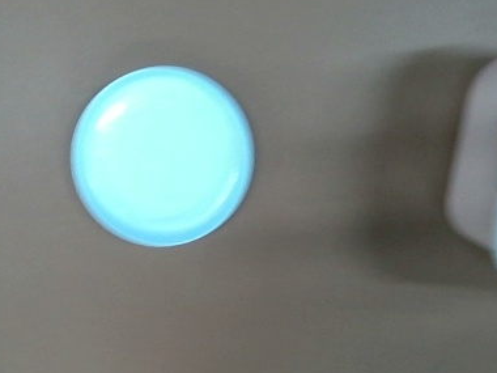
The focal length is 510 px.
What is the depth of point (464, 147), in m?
0.515
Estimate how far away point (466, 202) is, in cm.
50.8
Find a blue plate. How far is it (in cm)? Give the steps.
Pixel: (162, 148)
Edges: (71, 156), (253, 156)
Size in the image = 253 - 71 = 182 px
True size ≈ 19.1 cm
Distance from the camera = focal length * true size / size in the image = 510 * 19.1 / 182 = 53.5 cm
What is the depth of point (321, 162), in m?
0.549
